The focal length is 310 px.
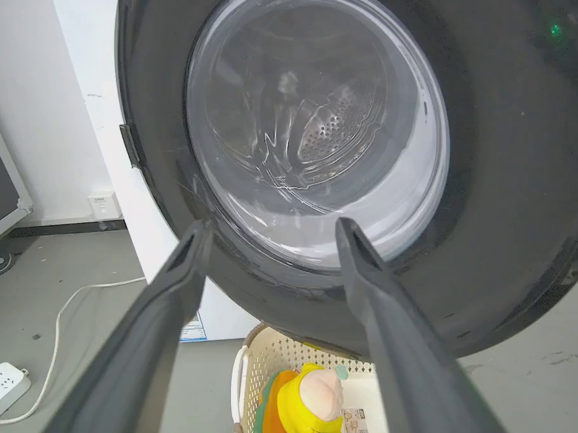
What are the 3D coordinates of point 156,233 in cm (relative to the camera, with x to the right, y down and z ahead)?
(-22.4, 2.9, 51.5)

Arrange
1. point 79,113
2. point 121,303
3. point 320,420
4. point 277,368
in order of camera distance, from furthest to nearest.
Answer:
point 79,113, point 121,303, point 277,368, point 320,420

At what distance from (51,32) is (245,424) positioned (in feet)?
3.550

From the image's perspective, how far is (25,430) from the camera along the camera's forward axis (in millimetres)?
544

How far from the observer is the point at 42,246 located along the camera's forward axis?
1115 mm

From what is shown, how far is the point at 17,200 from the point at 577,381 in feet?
5.094

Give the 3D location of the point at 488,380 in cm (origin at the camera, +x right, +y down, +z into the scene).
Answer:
(37.6, 30.9, 58.3)

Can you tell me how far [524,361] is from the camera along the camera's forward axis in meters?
0.609

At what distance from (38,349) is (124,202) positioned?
1.738 ft

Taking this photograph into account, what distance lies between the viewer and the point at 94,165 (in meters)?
1.026

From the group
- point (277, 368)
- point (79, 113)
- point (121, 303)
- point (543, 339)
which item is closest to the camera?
point (277, 368)

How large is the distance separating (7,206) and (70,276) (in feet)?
1.035

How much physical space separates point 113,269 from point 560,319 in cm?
119.4

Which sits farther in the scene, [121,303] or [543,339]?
[121,303]

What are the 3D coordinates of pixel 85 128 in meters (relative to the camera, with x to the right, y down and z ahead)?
(-0.653, -0.282, 0.956)

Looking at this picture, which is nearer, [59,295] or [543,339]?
[543,339]

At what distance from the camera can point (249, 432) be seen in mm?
430

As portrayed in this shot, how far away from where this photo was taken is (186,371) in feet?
2.078

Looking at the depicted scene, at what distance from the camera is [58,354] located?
69.2cm

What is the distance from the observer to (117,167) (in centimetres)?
45.2

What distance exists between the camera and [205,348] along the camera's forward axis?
67.8 cm

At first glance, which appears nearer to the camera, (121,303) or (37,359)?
(37,359)

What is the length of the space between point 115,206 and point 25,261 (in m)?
0.359
